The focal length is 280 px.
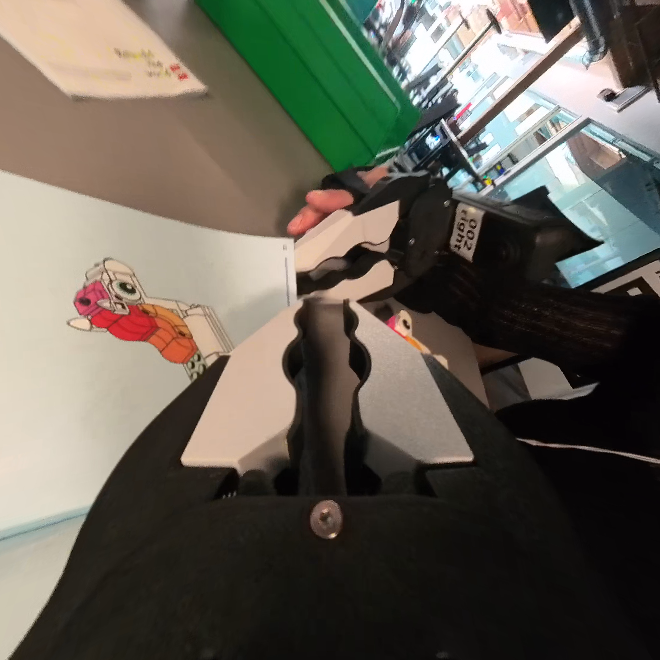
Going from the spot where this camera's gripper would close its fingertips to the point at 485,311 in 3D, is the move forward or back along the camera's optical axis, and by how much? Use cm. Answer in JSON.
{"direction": "forward", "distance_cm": 20.6}

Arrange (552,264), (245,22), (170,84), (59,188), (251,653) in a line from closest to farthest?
(251,653)
(59,188)
(552,264)
(170,84)
(245,22)

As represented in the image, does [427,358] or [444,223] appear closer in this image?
[427,358]

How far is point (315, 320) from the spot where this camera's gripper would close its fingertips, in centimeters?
6.4

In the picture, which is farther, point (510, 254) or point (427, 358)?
point (510, 254)

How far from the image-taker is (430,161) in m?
4.497

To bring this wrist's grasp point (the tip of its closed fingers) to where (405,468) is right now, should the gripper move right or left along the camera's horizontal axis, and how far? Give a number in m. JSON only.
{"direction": "right", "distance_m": 0.017}

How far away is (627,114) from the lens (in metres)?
4.235

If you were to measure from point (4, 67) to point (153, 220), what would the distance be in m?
0.099

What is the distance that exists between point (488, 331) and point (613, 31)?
22.104 ft

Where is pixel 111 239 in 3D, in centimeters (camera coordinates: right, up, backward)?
(-10.7, 4.4, -13.6)

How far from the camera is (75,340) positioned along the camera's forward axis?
0.339ft

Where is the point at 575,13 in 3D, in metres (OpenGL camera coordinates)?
(3.439, 4.425, -3.877)

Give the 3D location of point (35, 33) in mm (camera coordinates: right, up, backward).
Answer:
(-172, 173, -161)

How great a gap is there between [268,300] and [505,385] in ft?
11.179

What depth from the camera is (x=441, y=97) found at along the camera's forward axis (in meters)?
4.141

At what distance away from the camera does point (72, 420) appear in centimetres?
9.3

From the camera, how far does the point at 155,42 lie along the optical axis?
0.230 meters

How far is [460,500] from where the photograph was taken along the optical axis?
5.7 cm

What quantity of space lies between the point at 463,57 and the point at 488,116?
39.48 inches

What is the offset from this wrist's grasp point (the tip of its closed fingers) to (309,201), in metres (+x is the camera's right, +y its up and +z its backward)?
(-0.014, 0.074, -0.040)

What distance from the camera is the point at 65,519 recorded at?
0.081 metres

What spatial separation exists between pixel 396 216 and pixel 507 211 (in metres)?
0.073

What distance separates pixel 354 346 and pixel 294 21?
391mm

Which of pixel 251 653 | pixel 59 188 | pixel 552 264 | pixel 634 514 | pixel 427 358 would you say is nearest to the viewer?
pixel 251 653

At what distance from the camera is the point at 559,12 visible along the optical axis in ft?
13.514

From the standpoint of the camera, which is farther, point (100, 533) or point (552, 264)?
point (552, 264)
